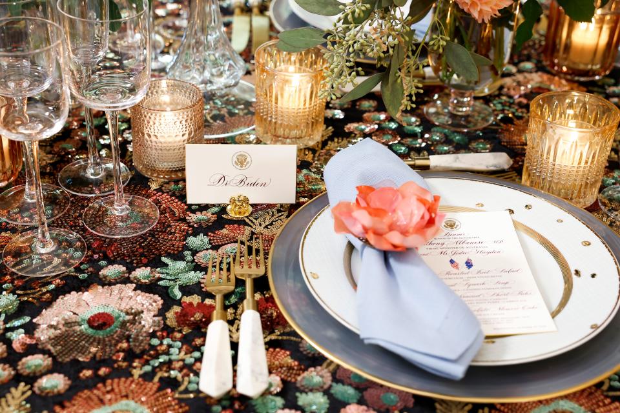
(1) Determine the distance from the folded napkin at (402, 278) to the butter knife at (463, 161). (Unit: cm)
Solution: 28.6 centimeters
(2) Say which is more distant from the camera: the amber votive holder at (289, 96) or the dinner fork at (251, 326).
Solution: The amber votive holder
(3) Relative to the camera, is the butter knife farther off than the spot at (434, 248)?
Solution: Yes
(4) Is the menu card at (489, 271) farther from the camera than the spot at (467, 142), or is it the other way around?
Solution: The spot at (467, 142)
